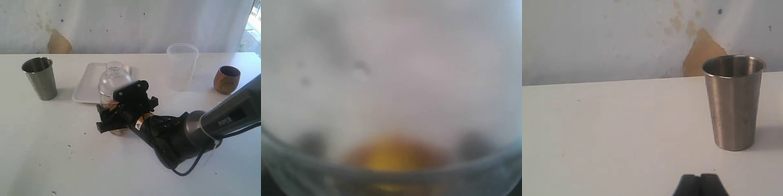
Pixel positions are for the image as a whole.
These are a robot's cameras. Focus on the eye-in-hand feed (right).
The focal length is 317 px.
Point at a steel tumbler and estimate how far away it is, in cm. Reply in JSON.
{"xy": [733, 102], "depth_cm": 42.3}
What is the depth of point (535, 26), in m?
0.73
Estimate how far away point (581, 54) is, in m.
0.76
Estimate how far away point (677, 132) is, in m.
0.53
